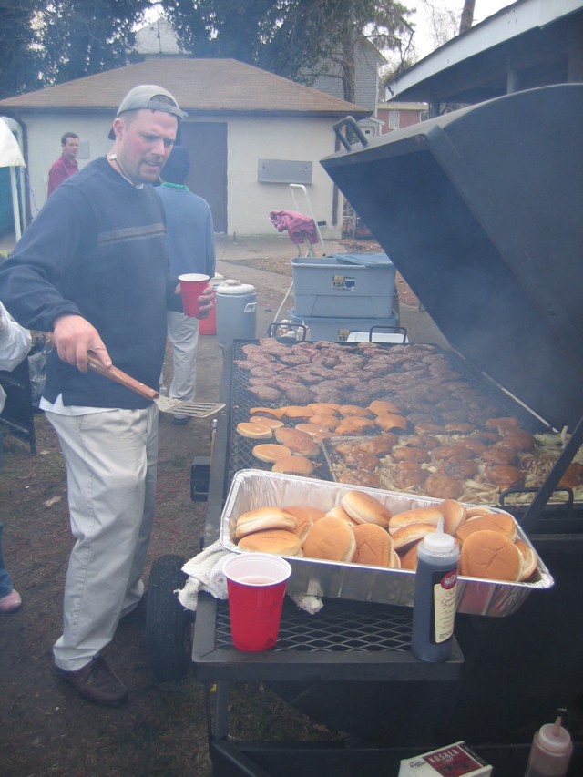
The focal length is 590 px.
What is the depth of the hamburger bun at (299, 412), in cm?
365.0
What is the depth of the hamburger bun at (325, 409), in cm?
376.0
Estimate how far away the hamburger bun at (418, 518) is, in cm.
210.5
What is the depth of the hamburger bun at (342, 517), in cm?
209.0
